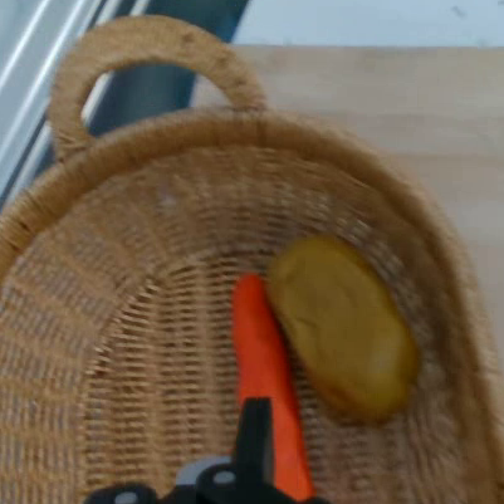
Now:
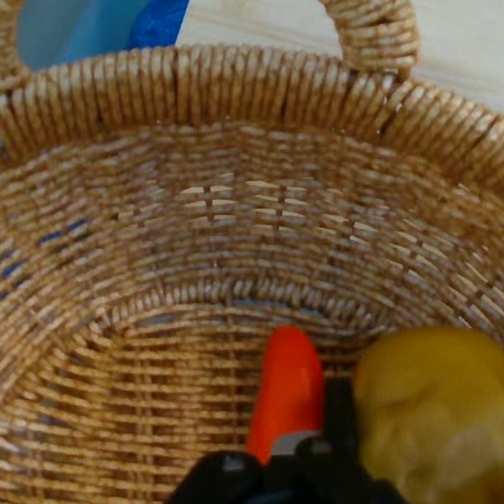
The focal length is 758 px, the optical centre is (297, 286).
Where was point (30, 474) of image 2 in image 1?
[120, 363]
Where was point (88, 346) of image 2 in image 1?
[146, 291]
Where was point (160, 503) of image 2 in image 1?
[189, 366]
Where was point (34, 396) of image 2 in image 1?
[120, 320]
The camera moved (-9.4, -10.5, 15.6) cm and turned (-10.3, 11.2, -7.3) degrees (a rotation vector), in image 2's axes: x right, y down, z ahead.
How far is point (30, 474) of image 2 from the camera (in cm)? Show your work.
Same point in image 1: (120, 363)
Lens distortion: small
With the camera's turn undone = (120, 363) rotated by (10.3, -11.2, 7.3) degrees = (-46, 192)
Disparity in y = 192 - 474 = -282 px
Pixels from centre = 192 - 286 = -94 px
Depth = (focal length * move down - pixels from centre * move ahead) / disparity = (758 * (-10.5) - (-94) * 15.6) / (-282) = (-7959 - (-1466.4)) / (-282) = -6492.6 / (-282) = 23.0 cm
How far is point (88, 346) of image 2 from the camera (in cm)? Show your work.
Same point in image 1: (146, 291)
Lens distortion: small
With the camera's turn undone = (146, 291) rotated by (10.3, -11.2, 7.3) degrees = (-11, 118)
Disparity in y = 118 - 346 = -228 px
Pixels from centre = 118 - 286 = -168 px
Depth = (focal length * move down - pixels from centre * move ahead) / disparity = (758 * (-10.5) - (-168) * 15.6) / (-228) = (-7959 - (-2620.8)) / (-228) = -5338.2 / (-228) = 23.4 cm
